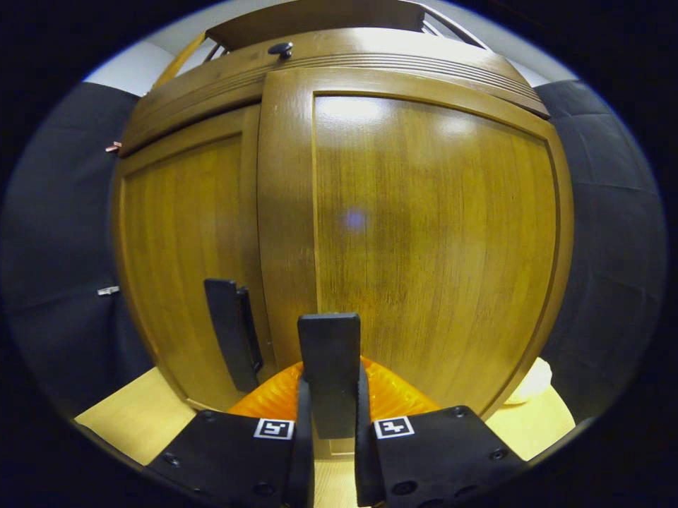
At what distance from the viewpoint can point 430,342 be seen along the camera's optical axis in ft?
0.58

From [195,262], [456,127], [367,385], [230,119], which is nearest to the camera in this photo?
[367,385]

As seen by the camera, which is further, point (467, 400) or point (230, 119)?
point (467, 400)

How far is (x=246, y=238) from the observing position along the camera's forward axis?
17.7 centimetres

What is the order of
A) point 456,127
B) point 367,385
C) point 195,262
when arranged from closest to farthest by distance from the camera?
point 367,385, point 456,127, point 195,262

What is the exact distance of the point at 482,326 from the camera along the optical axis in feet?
0.56

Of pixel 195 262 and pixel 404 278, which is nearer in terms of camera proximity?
pixel 404 278

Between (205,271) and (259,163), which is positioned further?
(205,271)

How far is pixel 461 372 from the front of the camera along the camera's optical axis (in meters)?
0.19

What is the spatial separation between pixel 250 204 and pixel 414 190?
0.13m

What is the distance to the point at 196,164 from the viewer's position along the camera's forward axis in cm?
16.9

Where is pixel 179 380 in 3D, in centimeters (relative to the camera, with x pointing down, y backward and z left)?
(24.5, -25.7, 27.3)

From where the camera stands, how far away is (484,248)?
15.7 centimetres

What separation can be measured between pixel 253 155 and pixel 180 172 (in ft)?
0.29

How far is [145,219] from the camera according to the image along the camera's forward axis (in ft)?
0.61

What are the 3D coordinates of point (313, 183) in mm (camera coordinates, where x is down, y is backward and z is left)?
(-54, -144, 16)

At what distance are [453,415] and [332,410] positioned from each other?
76 millimetres

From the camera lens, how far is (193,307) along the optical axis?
201 mm

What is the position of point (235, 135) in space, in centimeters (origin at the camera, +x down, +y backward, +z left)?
(-12.0, -16.0, 9.0)

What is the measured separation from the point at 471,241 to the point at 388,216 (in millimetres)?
72

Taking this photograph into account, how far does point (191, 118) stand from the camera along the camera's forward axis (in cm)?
15.7

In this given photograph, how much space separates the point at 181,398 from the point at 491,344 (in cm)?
53.1

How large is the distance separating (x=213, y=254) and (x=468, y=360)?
279 mm
